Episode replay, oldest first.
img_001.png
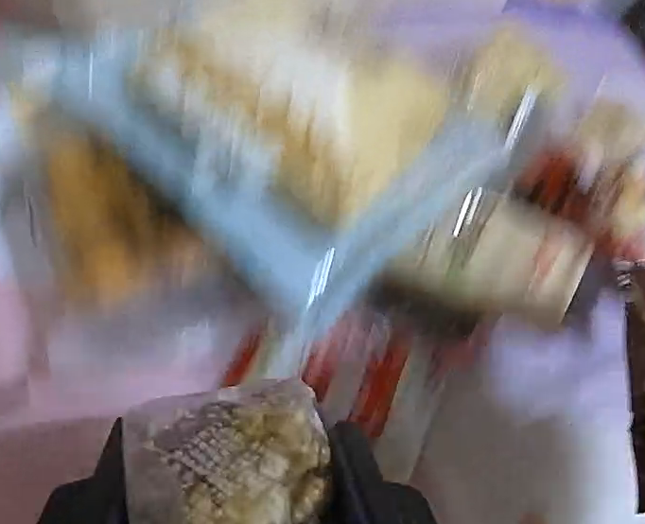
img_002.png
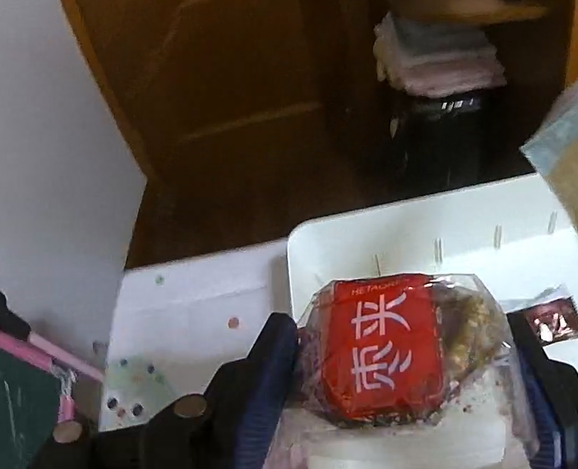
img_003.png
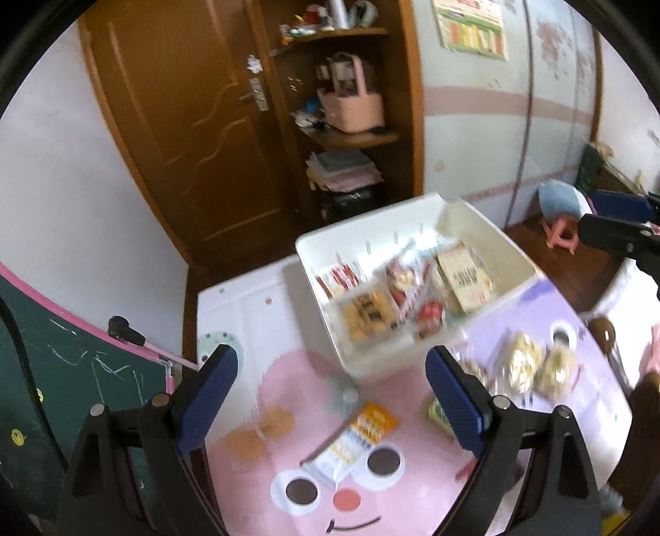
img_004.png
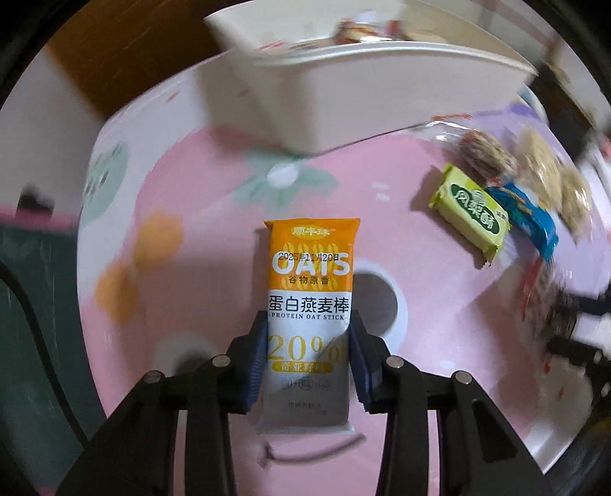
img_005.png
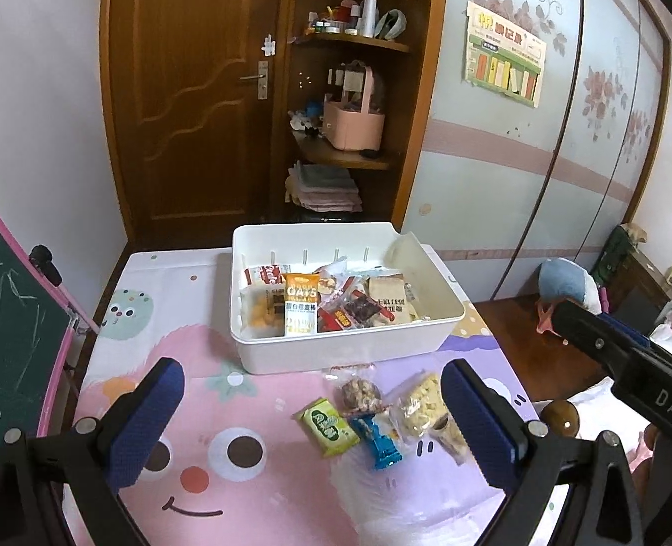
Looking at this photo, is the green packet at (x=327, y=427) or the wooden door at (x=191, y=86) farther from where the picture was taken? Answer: the wooden door
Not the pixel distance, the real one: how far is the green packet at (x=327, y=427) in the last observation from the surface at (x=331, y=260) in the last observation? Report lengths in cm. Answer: around 33.0 centimeters
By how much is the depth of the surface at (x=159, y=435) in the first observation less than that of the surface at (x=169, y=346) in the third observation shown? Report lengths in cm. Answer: 91.6 centimeters
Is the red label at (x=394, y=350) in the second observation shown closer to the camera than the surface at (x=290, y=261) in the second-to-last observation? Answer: yes
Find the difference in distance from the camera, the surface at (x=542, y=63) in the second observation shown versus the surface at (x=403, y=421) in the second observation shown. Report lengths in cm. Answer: around 65.7 centimeters
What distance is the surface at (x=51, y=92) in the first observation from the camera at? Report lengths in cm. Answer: around 19.9 centimeters
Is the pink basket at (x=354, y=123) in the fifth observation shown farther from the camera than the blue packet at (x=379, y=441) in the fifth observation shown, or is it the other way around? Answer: the pink basket
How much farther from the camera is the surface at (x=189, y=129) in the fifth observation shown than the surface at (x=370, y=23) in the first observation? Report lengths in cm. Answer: 92.3 centimeters
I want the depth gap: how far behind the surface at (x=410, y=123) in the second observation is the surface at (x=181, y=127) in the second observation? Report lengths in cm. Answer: around 43.8 centimeters
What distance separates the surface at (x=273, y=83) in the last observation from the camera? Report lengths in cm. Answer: around 121.7 centimeters
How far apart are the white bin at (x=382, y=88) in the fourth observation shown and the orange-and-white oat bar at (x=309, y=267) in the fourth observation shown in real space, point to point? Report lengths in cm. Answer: around 11.2 centimeters
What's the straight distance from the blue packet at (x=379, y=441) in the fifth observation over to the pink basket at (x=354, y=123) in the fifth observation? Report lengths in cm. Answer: around 97.6 centimeters
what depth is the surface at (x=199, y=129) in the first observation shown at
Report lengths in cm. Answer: around 18.2 centimeters
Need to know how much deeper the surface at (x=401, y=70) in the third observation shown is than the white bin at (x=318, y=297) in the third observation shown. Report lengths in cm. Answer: around 25.7 centimeters
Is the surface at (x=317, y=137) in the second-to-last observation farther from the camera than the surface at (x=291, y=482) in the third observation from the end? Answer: no
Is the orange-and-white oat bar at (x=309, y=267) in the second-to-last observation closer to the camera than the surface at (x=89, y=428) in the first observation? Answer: yes
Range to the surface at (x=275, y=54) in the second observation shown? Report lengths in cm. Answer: around 133.1 centimeters
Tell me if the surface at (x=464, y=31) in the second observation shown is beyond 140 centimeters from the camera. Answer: no
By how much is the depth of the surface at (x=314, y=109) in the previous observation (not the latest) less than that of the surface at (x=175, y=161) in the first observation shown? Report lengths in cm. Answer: 7.1 centimeters
